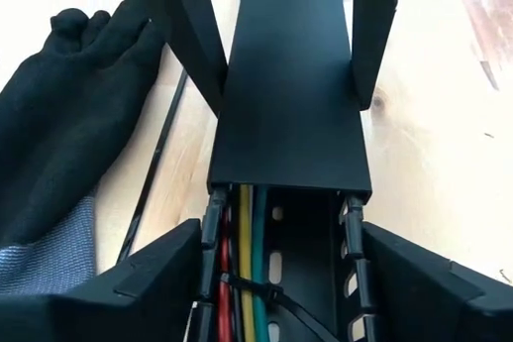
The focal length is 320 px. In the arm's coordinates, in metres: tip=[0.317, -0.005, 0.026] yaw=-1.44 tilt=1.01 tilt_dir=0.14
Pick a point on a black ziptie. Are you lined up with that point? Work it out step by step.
Black ziptie: pixel (264, 293)
Going straight down, the gripper lands at: (280, 260)
Gap right in the picture ≈ -0.006 m
Gap up in the picture ≈ -0.015 m
Picture right, in the arm's axes = (cos(yaw), sin(yaw)) = (cos(-1.44), sin(-1.44)) = (0.130, -0.991)
Picture up, in the arm's axes = (-sin(yaw), cos(yaw)) = (0.991, 0.130)
Move = gap right * picture right + gap up * picture up = -0.006 * (0.130, -0.991) + (-0.015) * (0.991, 0.130) = (-0.016, 0.004) m
Goal = tip + move = (0.317, -0.005) + (-0.016, 0.004) = (0.301, -0.001) m
Distance to move = sqrt((-0.016)^2 + 0.004^2) = 0.016 m
Lined up (within 0.02 m)? 0.016 < 0.02, so yes
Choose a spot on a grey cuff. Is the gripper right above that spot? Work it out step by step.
Grey cuff: pixel (42, 260)
Going straight down, the gripper lands at: (280, 260)
Gap right in the picture ≈ -0.097 m
Gap up in the picture ≈ 0.003 m
Picture right, in the arm's axes = (cos(yaw), sin(yaw)) = (cos(-1.44), sin(-1.44)) = (0.130, -0.991)
Picture up, in the arm's axes = (-sin(yaw), cos(yaw)) = (0.991, 0.130)
Move = gap right * picture right + gap up * picture up = -0.097 * (0.130, -0.991) + 0.003 * (0.991, 0.130) = (-0.010, 0.097) m
Goal = tip + move = (0.317, -0.005) + (-0.010, 0.097) = (0.307, 0.092) m
Distance to move = sqrt((-0.010)^2 + 0.097^2) = 0.098 m
Lined up (within 0.02 m)? 0.098 >= 0.02, so no
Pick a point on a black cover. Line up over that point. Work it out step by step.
Black cover: pixel (289, 99)
Going straight down, the gripper lands at: (280, 260)
Gap right in the picture ≈ 0.004 m
Gap up in the picture ≈ 0.043 m
Picture right, in the arm's axes = (cos(yaw), sin(yaw)) = (cos(-1.44), sin(-1.44)) = (0.130, -0.991)
Picture up, in the arm's axes = (-sin(yaw), cos(yaw)) = (0.991, 0.130)
Move = gap right * picture right + gap up * picture up = 0.004 * (0.130, -0.991) + 0.043 * (0.991, 0.130) = (0.043, 0.002) m
Goal = tip + move = (0.317, -0.005) + (0.043, 0.002) = (0.360, -0.003) m
Distance to move = sqrt(0.043^2 + 0.002^2) = 0.043 m
Lined up already (within 0.02 m)? 0.043 >= 0.02, so no
